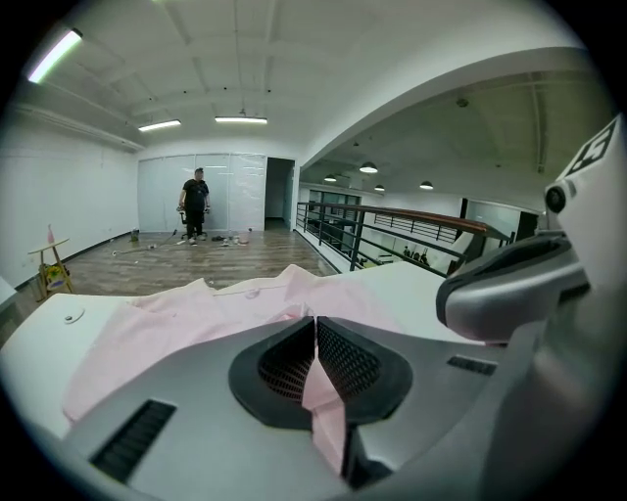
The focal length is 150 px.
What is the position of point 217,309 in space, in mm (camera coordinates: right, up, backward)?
(-171, -111, -221)

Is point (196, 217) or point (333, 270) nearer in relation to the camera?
point (333, 270)

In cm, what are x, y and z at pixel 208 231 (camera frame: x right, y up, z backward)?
(-320.1, 46.4, -390.7)

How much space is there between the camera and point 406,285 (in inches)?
14.56

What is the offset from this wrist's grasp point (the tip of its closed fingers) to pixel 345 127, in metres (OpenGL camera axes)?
(0.487, 1.953, -1.845)

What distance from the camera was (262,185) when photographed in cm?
432.7

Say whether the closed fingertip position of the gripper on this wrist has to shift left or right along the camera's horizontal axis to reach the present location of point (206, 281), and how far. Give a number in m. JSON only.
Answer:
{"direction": "left", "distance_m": 1.328}

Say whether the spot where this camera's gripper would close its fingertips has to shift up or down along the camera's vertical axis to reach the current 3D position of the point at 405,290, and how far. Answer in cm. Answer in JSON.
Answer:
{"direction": "down", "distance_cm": 6.1}

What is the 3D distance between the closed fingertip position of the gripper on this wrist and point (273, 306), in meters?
0.18

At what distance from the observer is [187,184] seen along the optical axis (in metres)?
2.69

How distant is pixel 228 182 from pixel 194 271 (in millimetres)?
3306

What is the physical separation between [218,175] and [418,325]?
17.018 ft

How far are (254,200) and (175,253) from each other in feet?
9.22

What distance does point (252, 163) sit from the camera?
402.0 centimetres

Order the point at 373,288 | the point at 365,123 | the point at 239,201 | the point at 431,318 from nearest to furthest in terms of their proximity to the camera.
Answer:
the point at 431,318, the point at 373,288, the point at 365,123, the point at 239,201

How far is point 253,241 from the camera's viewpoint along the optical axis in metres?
3.42

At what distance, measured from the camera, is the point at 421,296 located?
0.32 m

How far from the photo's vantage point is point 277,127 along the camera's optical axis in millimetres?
3802

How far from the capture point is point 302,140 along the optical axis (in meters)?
4.16

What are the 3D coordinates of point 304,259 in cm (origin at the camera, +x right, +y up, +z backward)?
(-17.5, -22.9, -257.6)

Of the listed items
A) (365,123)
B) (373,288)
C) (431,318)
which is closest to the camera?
(431,318)

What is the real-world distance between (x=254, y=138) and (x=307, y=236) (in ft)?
11.26

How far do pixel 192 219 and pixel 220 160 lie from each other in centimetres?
203.2

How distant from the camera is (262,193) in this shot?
439.6 cm

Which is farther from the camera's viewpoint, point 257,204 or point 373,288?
point 257,204

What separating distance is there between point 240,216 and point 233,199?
585 mm

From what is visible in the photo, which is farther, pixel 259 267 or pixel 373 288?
pixel 259 267
